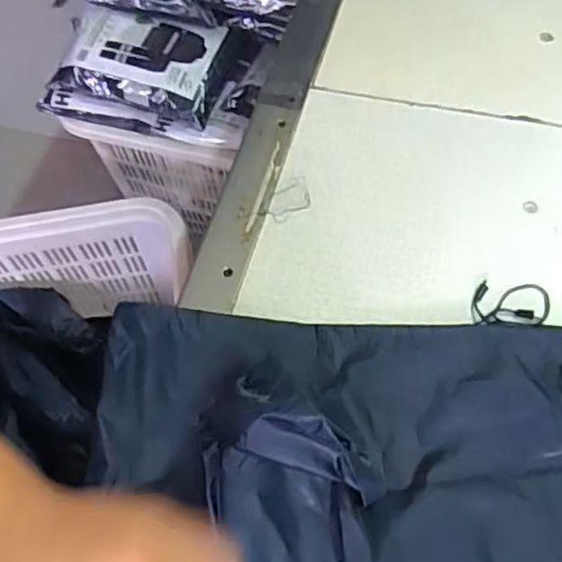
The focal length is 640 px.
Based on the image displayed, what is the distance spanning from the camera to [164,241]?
1.213m

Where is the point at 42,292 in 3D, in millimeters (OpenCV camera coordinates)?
(-472, 22, 1308)

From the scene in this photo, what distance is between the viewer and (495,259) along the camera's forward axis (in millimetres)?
556

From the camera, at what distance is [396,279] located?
0.553 m

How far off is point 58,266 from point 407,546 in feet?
3.241

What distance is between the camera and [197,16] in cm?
121.7

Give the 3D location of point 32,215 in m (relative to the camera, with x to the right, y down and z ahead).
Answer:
(-0.434, -0.114, 1.153)

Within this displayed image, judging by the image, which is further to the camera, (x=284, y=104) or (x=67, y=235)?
(x=67, y=235)

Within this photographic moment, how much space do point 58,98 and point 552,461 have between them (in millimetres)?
1125

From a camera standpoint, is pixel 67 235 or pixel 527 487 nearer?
pixel 527 487

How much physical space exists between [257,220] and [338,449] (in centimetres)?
26.3

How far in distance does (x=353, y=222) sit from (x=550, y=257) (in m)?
0.181

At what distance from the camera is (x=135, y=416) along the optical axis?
18.60 inches

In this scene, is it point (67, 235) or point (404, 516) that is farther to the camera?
point (67, 235)

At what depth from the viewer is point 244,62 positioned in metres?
1.291

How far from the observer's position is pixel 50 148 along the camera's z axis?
1.935 meters

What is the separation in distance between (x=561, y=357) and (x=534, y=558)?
154 millimetres

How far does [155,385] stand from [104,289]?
88.9 centimetres

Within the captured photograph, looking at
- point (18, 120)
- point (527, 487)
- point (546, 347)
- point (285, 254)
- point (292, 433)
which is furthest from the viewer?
point (18, 120)

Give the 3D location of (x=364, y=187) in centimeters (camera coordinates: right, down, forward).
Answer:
(8.1, -9.0, 61.1)

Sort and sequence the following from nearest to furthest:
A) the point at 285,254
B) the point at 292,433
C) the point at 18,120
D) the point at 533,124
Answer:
the point at 292,433
the point at 285,254
the point at 533,124
the point at 18,120

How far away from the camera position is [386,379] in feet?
1.619

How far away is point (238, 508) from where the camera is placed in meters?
0.391
